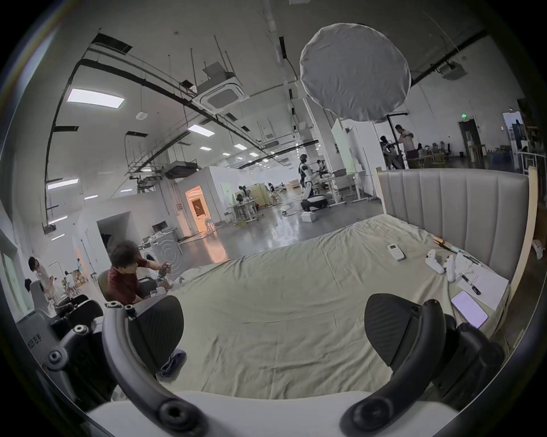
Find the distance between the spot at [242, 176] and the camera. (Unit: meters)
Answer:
7.759 meters.
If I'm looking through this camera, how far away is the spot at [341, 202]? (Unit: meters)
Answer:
3.987 meters.
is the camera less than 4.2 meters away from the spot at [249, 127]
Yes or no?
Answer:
No.
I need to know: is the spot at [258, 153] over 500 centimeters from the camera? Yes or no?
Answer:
Yes.
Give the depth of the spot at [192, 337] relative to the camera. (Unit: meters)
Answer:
0.529 meters.
